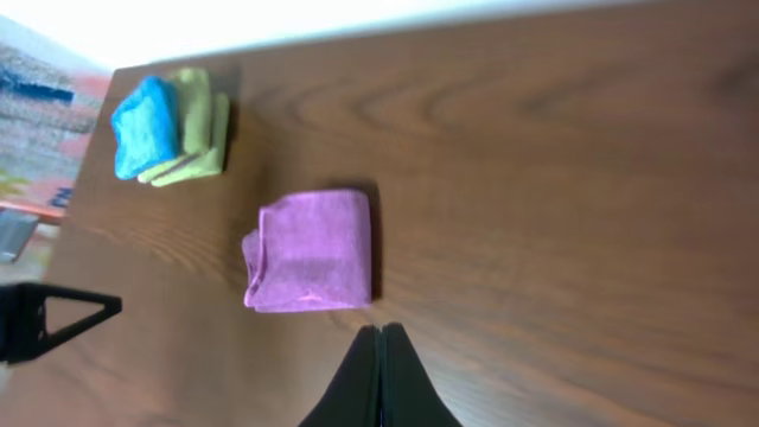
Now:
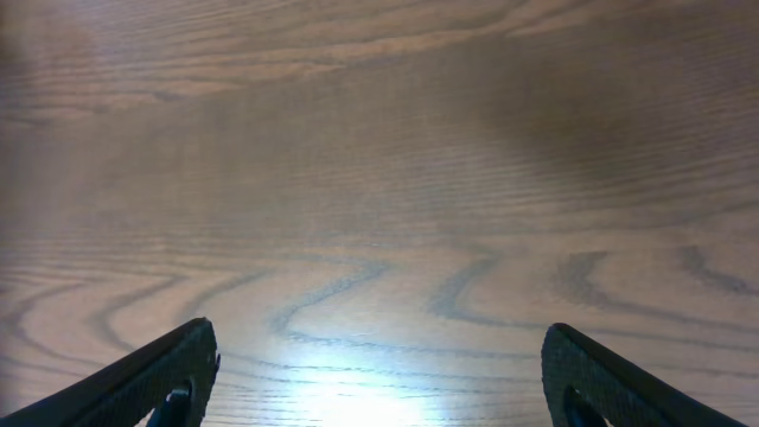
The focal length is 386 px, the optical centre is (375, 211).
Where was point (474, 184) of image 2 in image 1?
out of view
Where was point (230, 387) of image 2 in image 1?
out of view
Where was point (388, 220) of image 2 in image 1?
out of view
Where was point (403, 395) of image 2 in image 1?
out of view
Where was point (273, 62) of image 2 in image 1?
[450, 343]
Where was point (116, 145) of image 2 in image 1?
[287, 343]
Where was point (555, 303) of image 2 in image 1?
out of view
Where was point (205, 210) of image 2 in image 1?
out of view
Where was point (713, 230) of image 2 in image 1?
out of view
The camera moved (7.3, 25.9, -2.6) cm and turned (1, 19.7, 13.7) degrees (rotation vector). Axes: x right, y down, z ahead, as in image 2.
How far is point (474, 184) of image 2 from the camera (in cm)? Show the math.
In image 1: out of view, so can't triangulate
Depth: about 30.3 cm
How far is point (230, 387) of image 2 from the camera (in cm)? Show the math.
In image 1: out of view, so can't triangulate
Depth: about 32.9 cm
